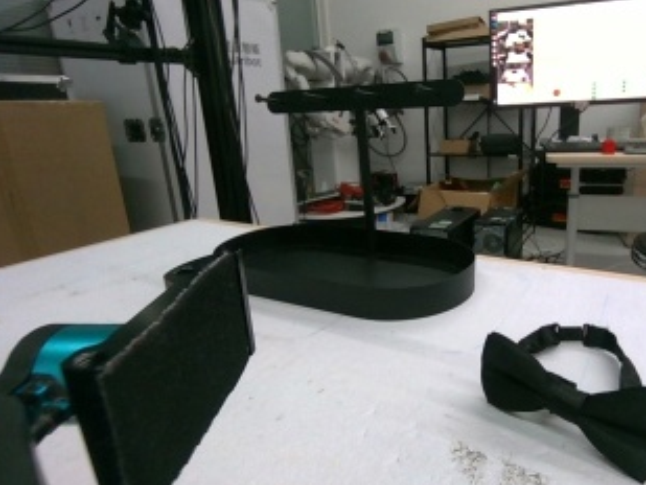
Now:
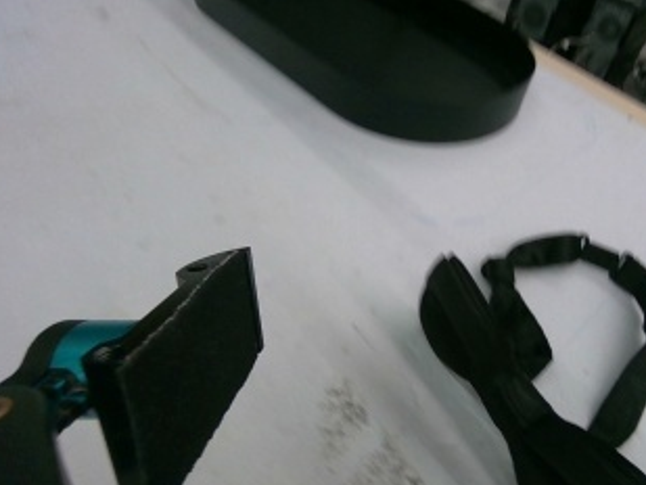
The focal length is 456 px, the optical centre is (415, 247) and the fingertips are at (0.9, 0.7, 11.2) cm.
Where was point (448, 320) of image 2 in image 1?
[506, 375]
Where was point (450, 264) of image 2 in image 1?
[495, 336]
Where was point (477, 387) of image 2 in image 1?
[542, 404]
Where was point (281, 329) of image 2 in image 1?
[401, 431]
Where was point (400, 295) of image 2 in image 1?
[464, 392]
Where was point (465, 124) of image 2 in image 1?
[445, 296]
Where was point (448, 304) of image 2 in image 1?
[503, 363]
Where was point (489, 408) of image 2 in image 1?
[554, 409]
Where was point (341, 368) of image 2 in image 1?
[453, 438]
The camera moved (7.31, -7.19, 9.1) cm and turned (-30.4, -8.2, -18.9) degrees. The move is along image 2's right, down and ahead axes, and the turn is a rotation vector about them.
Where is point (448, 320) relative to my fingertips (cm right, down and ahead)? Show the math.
Match in image 1: (506, 375)
Lens distortion: small
Corrected for the turn = (506, 375) rotated by (30.4, 8.2, 18.9) degrees = (567, 166)
Disparity in y = 166 - 320 = -154 px
Pixels from centre = 166 - 247 = -81 px
Depth = (focal length · move down - pixels from centre · move ahead) / disparity = (456 · (-7.19) - (-81) · 9.1) / (-154) = (-3278.64 - (-737.1)) / (-154) = -2541.54 / (-154) = 16.5 cm
Right of the camera = (x - centre x) · depth / focal length = (448 - 415) · 16.5 / 456 = 1.2 cm
Down from the camera = (y - centre y) · depth / focal length = (320 - 247) · 16.5 / 456 = 2.6 cm
From the fingertips = (right, down, depth) - fingertips = (1.2, 2.6, 16.5) - (0.9, 0.7, 11.2) = (0.3, 1.9, 5.3) cm
Between the fingers? no
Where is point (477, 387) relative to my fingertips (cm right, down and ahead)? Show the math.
Match in image 1: (542, 404)
Lens distortion: small
Corrected for the turn = (542, 404) rotated by (30.4, 8.2, 18.9) degrees = (588, 204)
Disparity in y = 204 - 387 = -183 px
Pixels from centre = 204 - 247 = -43 px
Depth = (focal length · move down - pixels from centre · move ahead) / disparity = (456 · (-7.19) - (-43) · 9.1) / (-183) = (-3278.64 - (-391.3)) / (-183) = -2887.34 / (-183) = 15.8 cm
Right of the camera = (x - centre x) · depth / focal length = (477 - 415) · 15.8 / 456 = 2.1 cm
Down from the camera = (y - centre y) · depth / focal length = (387 - 247) · 15.8 / 456 = 4.9 cm
From the fingertips = (right, down, depth) - fingertips = (2.1, 4.9, 15.8) - (0.9, 0.7, 11.2) = (1.2, 4.2, 4.6) cm
Between the fingers? no
